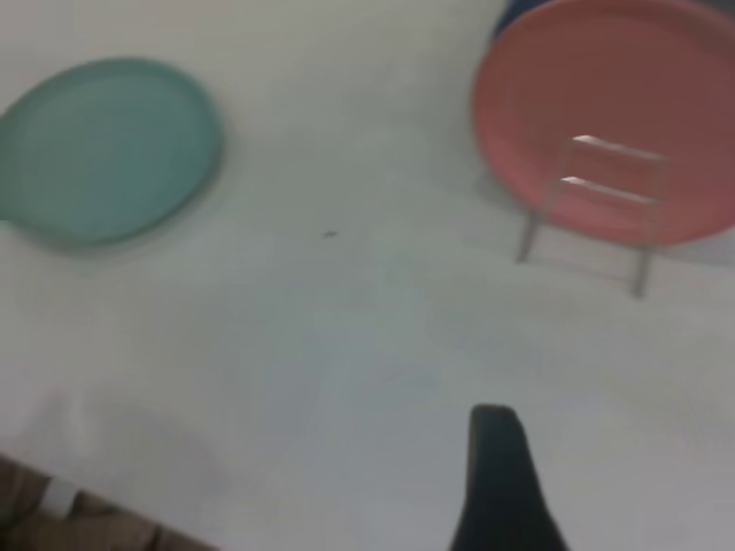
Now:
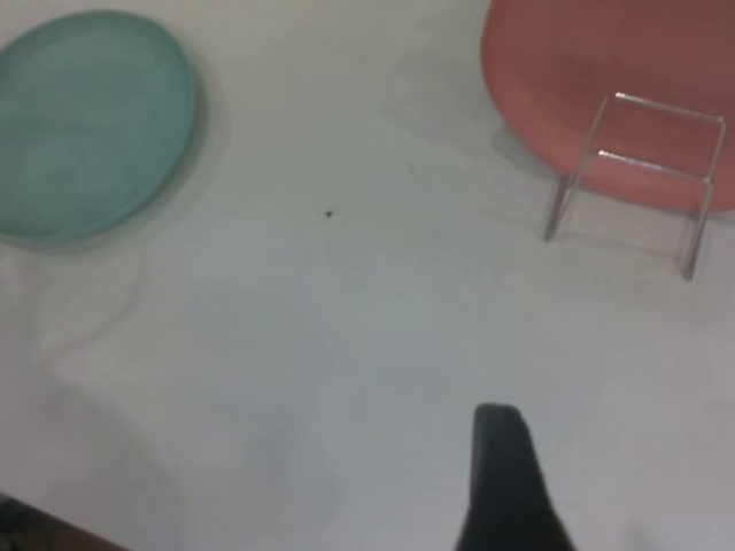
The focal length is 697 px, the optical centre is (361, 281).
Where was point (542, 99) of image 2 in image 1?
[518, 144]
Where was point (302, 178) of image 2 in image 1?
[307, 204]
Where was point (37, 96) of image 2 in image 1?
[67, 125]
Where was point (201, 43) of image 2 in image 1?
[220, 89]
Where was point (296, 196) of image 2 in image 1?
[301, 219]
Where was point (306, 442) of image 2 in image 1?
[303, 427]
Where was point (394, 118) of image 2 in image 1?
[389, 159]
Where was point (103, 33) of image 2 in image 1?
[133, 76]
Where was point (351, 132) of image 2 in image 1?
[352, 169]
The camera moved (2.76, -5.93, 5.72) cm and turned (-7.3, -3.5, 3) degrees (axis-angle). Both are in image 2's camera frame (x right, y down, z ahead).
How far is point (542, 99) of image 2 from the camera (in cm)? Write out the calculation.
In image 1: (518, 144)
Lens distortion: small
Corrected for the turn = (518, 144) rotated by (7.3, 3.5, -3) degrees = (560, 36)
Shift in y = 36 - 99 = -63 px
Pixels from centre = 36 - 281 = -245 px
Depth = (focal length * move down - pixels from centre * move ahead) / shift = (697 * (-5.93) - (-245) * 5.72) / (-63) = (-4133.21 - (-1401.4)) / (-63) = -2731.81 / (-63) = 43.4 cm
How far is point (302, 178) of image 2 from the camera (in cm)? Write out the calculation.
In image 1: (307, 204)
Lens distortion: small
Corrected for the turn = (307, 204) rotated by (7.3, 3.5, -3) degrees = (343, 115)
Shift in y = 115 - 178 = -63 px
Pixels from centre = 115 - 281 = -166 px
Depth = (focal length * move down - pixels from centre * move ahead) / shift = (697 * (-5.93) - (-166) * 5.72) / (-63) = (-4133.21 - (-949.52)) / (-63) = -3183.69 / (-63) = 50.5 cm
